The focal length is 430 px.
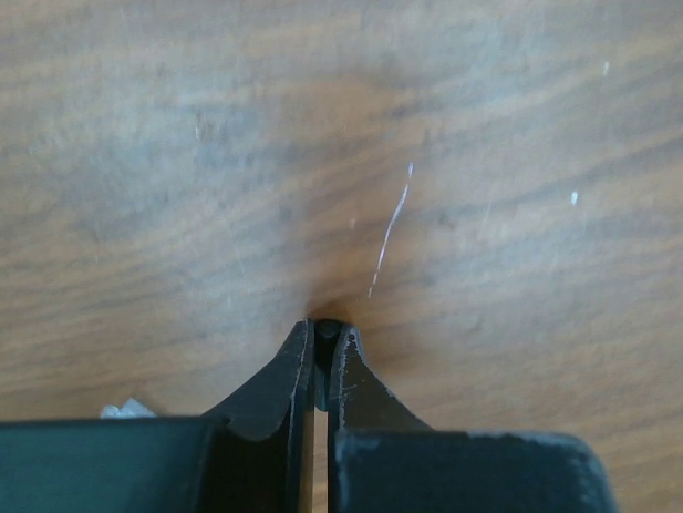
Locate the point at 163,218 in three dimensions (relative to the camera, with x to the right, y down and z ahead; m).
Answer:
(-0.059, -0.012, 0.143)

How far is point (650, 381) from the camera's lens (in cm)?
15.2

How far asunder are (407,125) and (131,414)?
0.146 m

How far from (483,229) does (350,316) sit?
0.053m

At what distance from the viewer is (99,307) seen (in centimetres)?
15.4

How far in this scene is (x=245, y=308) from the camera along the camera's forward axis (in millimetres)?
151

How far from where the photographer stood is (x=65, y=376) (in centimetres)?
16.4

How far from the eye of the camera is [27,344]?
0.528ft

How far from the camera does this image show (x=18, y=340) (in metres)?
0.161

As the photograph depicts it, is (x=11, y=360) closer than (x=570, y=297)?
No

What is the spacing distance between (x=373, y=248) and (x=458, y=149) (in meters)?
0.041

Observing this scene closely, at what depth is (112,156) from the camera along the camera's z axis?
0.452ft

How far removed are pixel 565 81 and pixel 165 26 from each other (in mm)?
117

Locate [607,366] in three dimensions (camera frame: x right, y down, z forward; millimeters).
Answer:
(95, 39, 151)

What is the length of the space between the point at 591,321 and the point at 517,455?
0.446ft

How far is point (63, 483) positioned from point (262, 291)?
119 millimetres

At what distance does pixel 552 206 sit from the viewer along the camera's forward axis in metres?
0.135

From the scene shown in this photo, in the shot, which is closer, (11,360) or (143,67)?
(143,67)

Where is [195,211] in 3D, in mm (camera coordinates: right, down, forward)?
(-48, -15, 142)

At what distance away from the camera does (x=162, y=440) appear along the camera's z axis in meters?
0.033

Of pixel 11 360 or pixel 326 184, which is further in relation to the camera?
pixel 11 360
